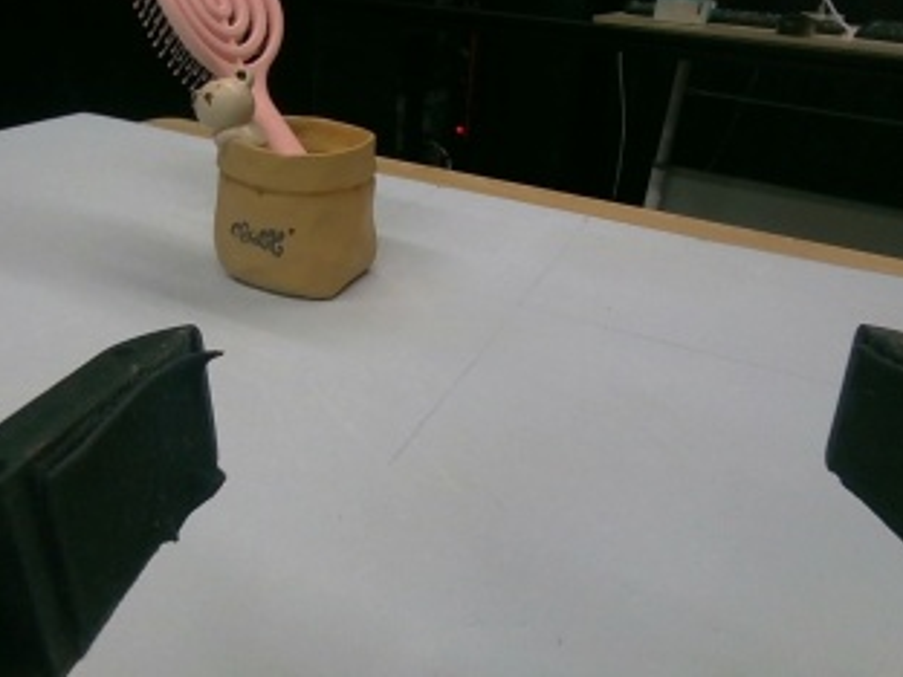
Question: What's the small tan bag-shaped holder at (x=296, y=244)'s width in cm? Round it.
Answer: 8

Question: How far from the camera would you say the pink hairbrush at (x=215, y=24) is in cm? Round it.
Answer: 30

